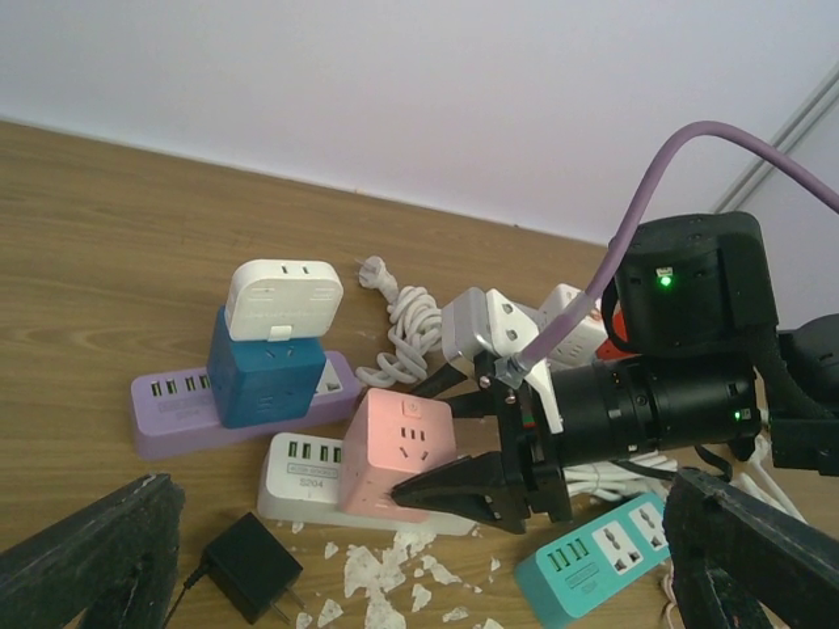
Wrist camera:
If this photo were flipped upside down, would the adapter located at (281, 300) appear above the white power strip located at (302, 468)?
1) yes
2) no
2
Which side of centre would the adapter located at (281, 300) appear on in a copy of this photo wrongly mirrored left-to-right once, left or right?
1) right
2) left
1
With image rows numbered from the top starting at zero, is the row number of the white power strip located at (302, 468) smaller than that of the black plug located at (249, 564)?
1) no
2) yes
2
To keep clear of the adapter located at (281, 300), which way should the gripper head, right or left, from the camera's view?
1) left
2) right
2
